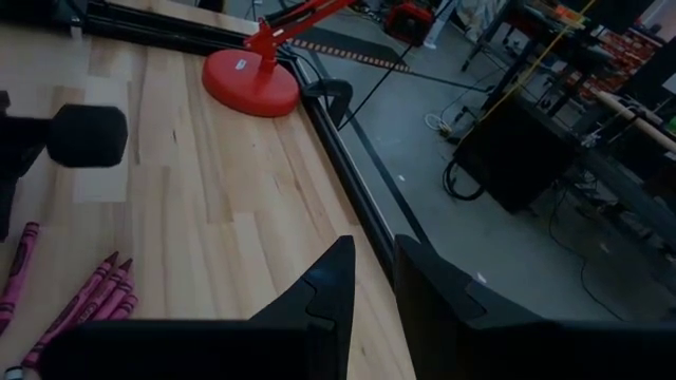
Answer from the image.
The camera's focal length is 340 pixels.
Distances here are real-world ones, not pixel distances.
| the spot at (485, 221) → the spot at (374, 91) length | 1.32 meters |
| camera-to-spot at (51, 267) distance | 0.26 meters |
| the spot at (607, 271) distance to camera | 2.24 meters |
